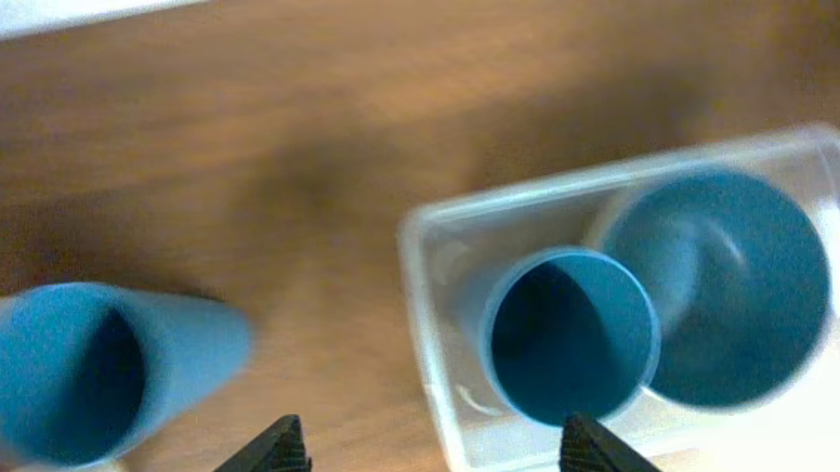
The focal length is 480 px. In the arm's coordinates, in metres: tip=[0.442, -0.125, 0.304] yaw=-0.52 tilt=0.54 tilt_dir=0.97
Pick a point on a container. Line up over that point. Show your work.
Container: pixel (472, 232)
Spot straight below the gripper: (420, 347)
Offset right in the picture ≈ 0.045 m
Offset up in the picture ≈ 0.091 m
Picture right, in the arm's axes = (cos(yaw), sin(yaw)) = (cos(-0.52), sin(-0.52)) = (0.868, -0.497)
Picture up, in the arm's axes = (-sin(yaw), cos(yaw)) = (0.497, 0.868)
Move = offset right × picture right + offset up × picture up = 0.045 × (0.868, -0.497) + 0.091 × (0.497, 0.868) = (0.084, 0.057) m
Goal = tip + move = (0.442, -0.125) + (0.084, 0.057) = (0.526, -0.068) m
Length of the move = √(0.084² + 0.057²) = 0.102 m
Already lined up (within 0.02 m)? 0.102 ≥ 0.02, so no
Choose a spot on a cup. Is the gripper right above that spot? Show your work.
Cup: pixel (535, 303)
Spot straight below the gripper: (420, 347)
Offset right in the picture ≈ 0.095 m
Offset up in the picture ≈ 0.030 m
Picture right, in the arm's axes = (cos(yaw), sin(yaw)) = (cos(-0.52), sin(-0.52)) = (0.868, -0.497)
Picture up, in the arm's axes = (-sin(yaw), cos(yaw)) = (0.497, 0.868)
Move = offset right × picture right + offset up × picture up = 0.095 × (0.868, -0.497) + 0.030 × (0.497, 0.868) = (0.097, -0.021) m
Goal = tip + move = (0.442, -0.125) + (0.097, -0.021) = (0.539, -0.146) m
Length of the move = √(0.097² + (-0.021)²) = 0.099 m
Lined up (within 0.02 m)? 0.099 ≥ 0.02, so no
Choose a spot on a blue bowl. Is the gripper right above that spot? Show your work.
Blue bowl: pixel (713, 238)
Spot straight below the gripper: (420, 347)
Offset right in the picture ≈ 0.239 m
Offset up in the picture ≈ 0.085 m
Picture right, in the arm's axes = (cos(yaw), sin(yaw)) = (cos(-0.52), sin(-0.52)) = (0.868, -0.497)
Picture up, in the arm's axes = (-sin(yaw), cos(yaw)) = (0.497, 0.868)
Move = offset right × picture right + offset up × picture up = 0.239 × (0.868, -0.497) + 0.085 × (0.497, 0.868) = (0.250, -0.045) m
Goal = tip + move = (0.442, -0.125) + (0.250, -0.045) = (0.692, -0.170) m
Length of the move = √(0.250² + (-0.045)²) = 0.254 m
Lined up (within 0.02 m)? 0.254 ≥ 0.02, so no
